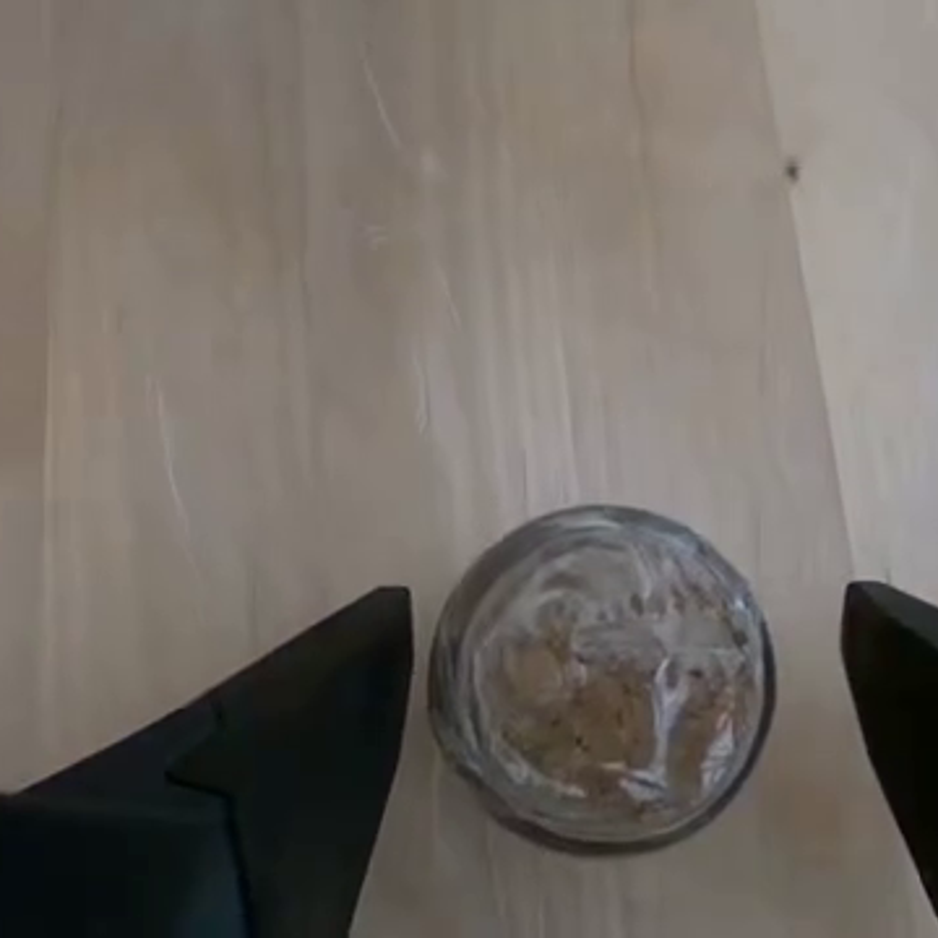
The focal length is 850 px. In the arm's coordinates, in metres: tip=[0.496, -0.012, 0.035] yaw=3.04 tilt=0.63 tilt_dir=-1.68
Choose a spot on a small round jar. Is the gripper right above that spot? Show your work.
Small round jar: at (597, 676)
Spot straight below the gripper: (631, 615)
Gap right in the image ≈ -0.005 m
Gap up in the image ≈ -0.008 m
Image right, in the arm's axes = (cos(yaw), sin(yaw)) = (cos(3.04), sin(3.04)) = (-0.995, 0.101)
Image up, in the arm's axes = (-sin(yaw), cos(yaw)) = (-0.101, -0.995)
Move = gap right × image right + gap up × image up = -0.005 × (-0.995, 0.101) + (-0.008) × (-0.101, -0.995) = (0.006, 0.007) m
Target = tip + move = (0.496, -0.012) + (0.006, 0.007) = (0.502, -0.005) m
Distance to move = √(0.006² + 0.007²) = 0.009 m
Lined up (within 0.02 m)? 0.009 < 0.02, so yes
